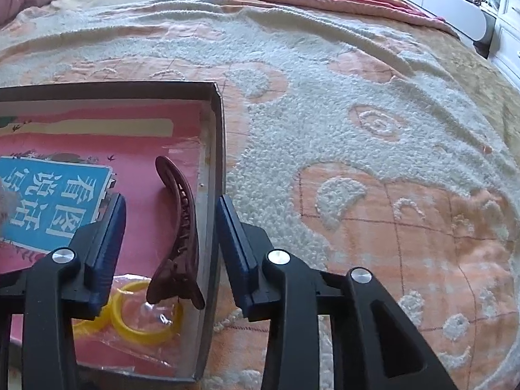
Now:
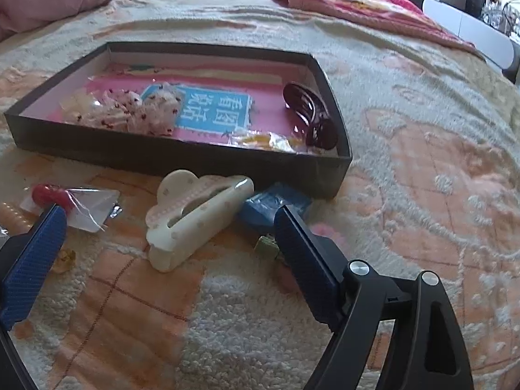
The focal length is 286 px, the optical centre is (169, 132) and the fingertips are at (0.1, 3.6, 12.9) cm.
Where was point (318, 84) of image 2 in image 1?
[217, 138]
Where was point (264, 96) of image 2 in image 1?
[133, 166]
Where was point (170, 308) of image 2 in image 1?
out of view
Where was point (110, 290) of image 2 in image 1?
out of view
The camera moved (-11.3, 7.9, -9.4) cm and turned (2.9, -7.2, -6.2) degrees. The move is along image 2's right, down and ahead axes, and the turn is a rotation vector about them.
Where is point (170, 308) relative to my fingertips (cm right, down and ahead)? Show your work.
Match in image 1: out of view, so can't triangulate
Estimated depth: about 12.7 cm
Right of the camera: about 0.1 cm
Down from the camera: about 9.1 cm
Offset = (right, down, depth) - fingertips = (0.1, 9.1, 12.7) - (0.1, 3.6, 12.9) = (0.0, 5.5, -0.2) cm
Is that point where the fingertips would close? no
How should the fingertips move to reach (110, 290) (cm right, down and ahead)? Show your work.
Match in image 1: out of view, so can't triangulate
Estimated depth: about 13.8 cm
Right of the camera: about -3.3 cm
Down from the camera: about 8.7 cm
Offset = (right, down, depth) - fingertips = (-3.3, 8.7, 13.8) - (0.1, 3.6, 12.9) = (-3.4, 5.1, 0.9) cm
Is that point where the fingertips would close? no
